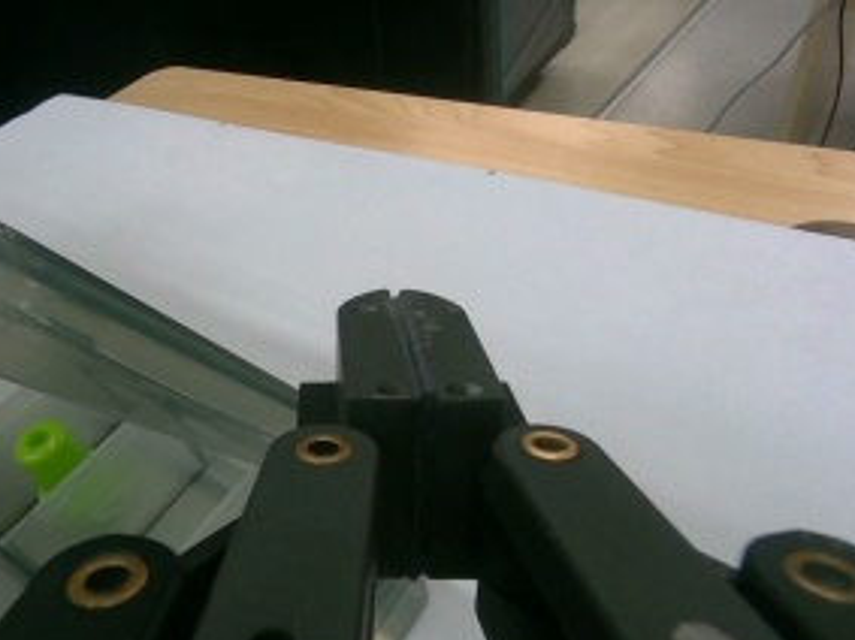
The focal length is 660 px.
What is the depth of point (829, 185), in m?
0.31
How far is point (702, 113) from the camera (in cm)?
155.7
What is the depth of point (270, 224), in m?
0.34
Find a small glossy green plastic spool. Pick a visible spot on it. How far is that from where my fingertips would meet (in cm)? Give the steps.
Where the fingertips would meet: at (401, 400), depth ≈ 11.2 cm
Small glossy green plastic spool: at (49, 454), depth ≈ 20.5 cm
Ahead = object depth - fingertip depth = 20.5 - 11.2 = 9.3 cm
Right of the fingertips ≈ -10.2 cm
Down from the fingertips ≈ 2.2 cm
Distance = sqrt(ahead^2 + right^2 + down^2) = sqrt(9.3^2 + (-10.2)^2 + 2.2^2) = 14.0 cm
